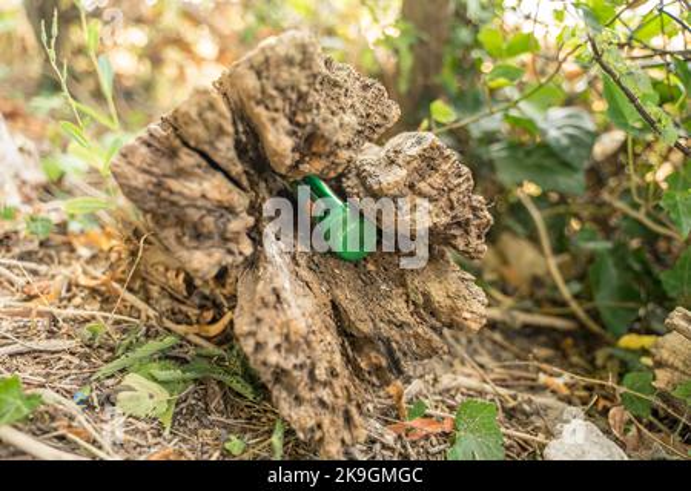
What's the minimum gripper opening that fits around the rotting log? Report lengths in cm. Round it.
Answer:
17 centimeters
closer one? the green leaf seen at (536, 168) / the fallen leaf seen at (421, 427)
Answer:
The fallen leaf
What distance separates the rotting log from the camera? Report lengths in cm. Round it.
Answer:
43 centimeters
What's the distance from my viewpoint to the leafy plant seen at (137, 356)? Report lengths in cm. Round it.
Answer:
46 centimeters
